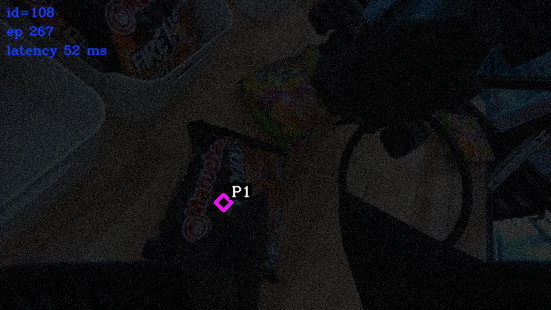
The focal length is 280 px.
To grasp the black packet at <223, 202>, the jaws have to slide left.
